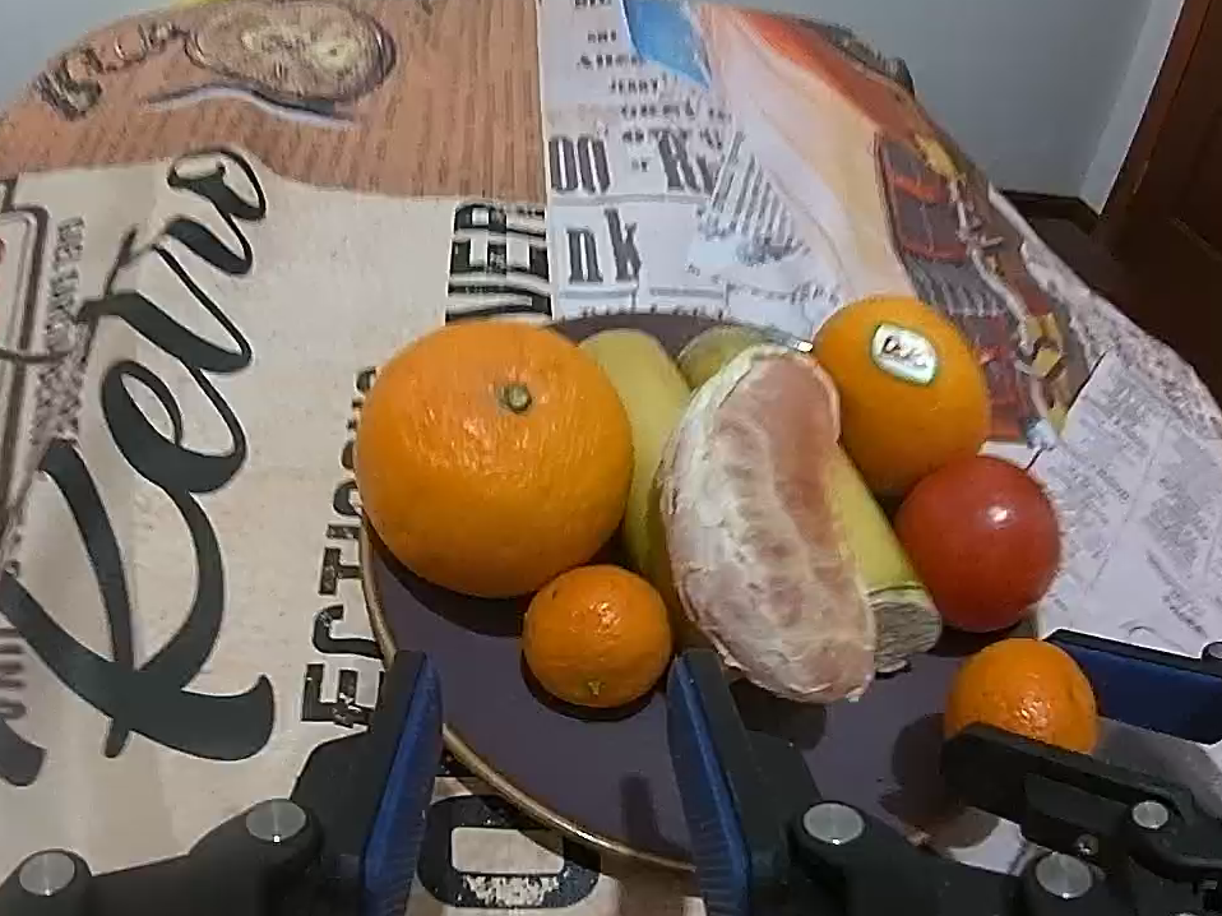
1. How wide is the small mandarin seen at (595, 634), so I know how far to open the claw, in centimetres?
Around 3.4 centimetres across.
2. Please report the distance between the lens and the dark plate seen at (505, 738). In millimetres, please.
166 millimetres from the camera.
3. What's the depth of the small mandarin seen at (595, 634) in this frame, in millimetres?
167 millimetres or so.
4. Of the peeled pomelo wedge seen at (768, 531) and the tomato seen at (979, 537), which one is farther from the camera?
The tomato is the more distant one.
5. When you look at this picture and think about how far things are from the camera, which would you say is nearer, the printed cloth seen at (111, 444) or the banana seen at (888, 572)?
That would be the banana.
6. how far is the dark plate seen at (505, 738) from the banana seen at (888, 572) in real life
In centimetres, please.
Close to 10.1 centimetres.
